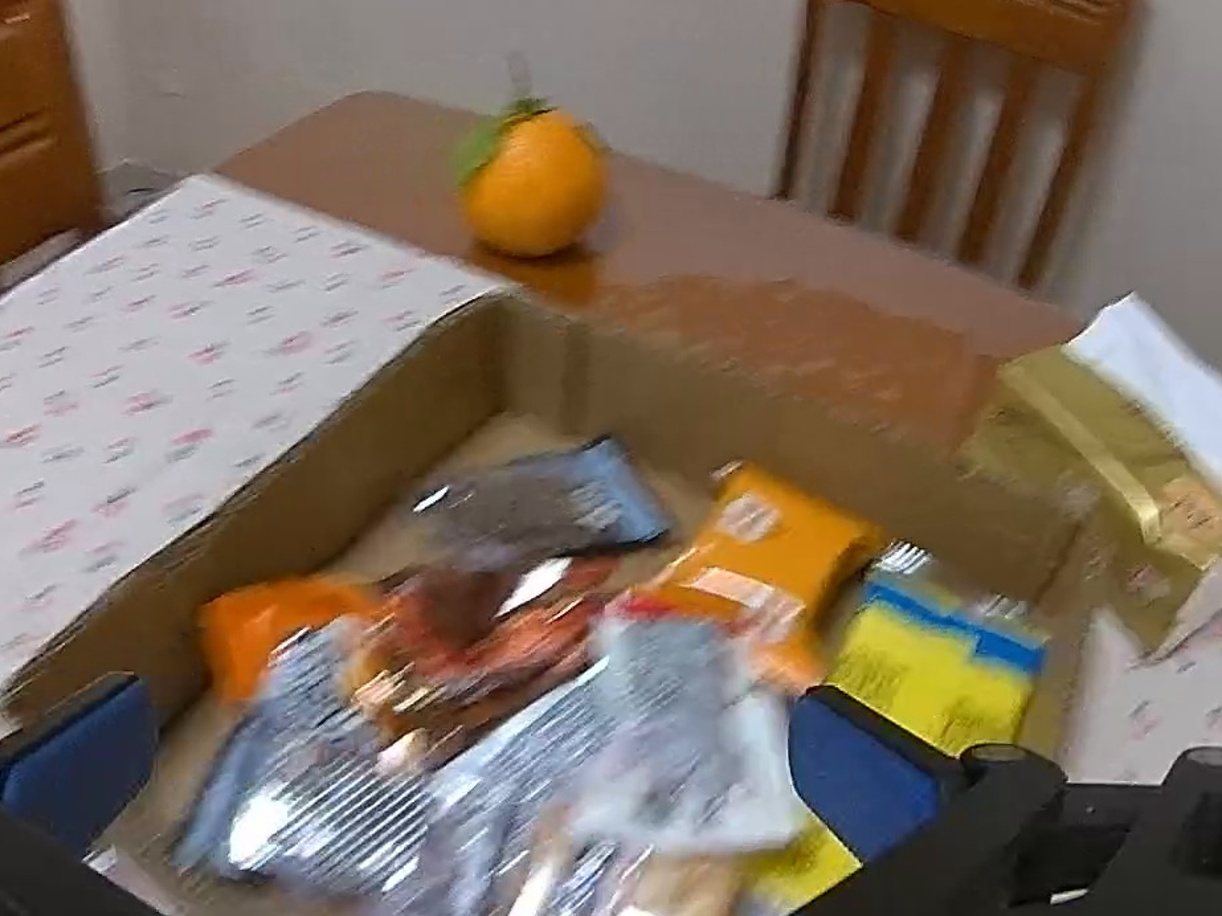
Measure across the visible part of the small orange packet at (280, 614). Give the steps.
Real span ≈ 4.9 cm
Endpoints: (208, 665), (332, 578)
Span in pixels = √((332 - 208)² + (665 - 578)²) = 151 px
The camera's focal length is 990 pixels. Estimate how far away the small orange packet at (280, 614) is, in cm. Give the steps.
Distance = focal length × real span / span in pixels = 990 × 4.9 / 151 = 32.1 cm
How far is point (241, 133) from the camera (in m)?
1.830
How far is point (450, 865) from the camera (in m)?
0.259
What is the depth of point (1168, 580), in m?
0.310
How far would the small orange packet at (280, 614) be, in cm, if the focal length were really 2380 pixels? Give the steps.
Distance = focal length × real span / span in pixels = 2380 × 4.9 / 151 = 77.2 cm
